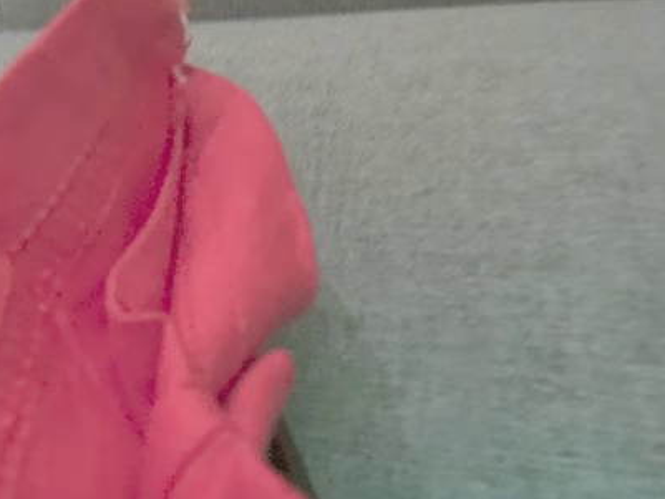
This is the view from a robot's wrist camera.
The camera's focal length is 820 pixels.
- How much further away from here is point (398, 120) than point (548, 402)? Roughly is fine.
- Just about 5 cm.
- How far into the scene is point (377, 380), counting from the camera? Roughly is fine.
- Roughly 13 cm from the viewpoint.
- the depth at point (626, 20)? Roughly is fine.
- It's 19 cm away.
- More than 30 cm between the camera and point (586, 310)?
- no
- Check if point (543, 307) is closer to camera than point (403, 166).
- yes
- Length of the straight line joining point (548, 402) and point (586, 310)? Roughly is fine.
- Best guess: 2 cm.
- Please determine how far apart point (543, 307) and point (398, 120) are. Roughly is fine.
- roughly 5 cm
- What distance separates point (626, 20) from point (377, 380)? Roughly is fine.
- Best guess: 11 cm.
